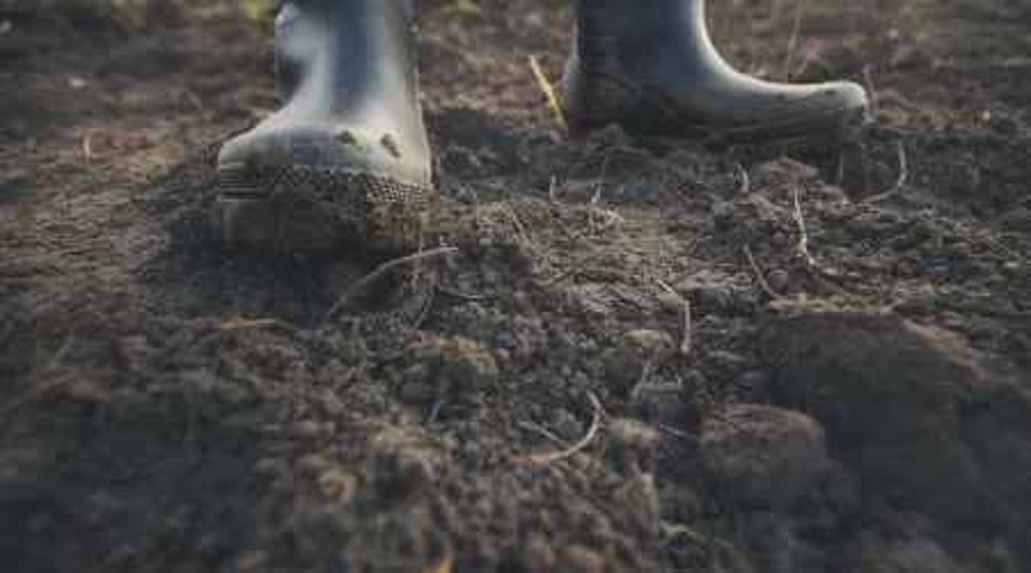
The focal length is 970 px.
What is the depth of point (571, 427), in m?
0.622
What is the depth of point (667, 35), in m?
0.914
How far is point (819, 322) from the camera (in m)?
0.657
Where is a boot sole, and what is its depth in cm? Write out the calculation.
Location: (741, 136)
Endpoints: (567, 113), (855, 138)
Span in pixels = √((855 - 567)² + (138 - 113)²) = 289 px
Real span ≈ 27.0 cm
Depth = focal length · real span / span in pixels = 970 · 27.0 / 289 = 90.6 cm
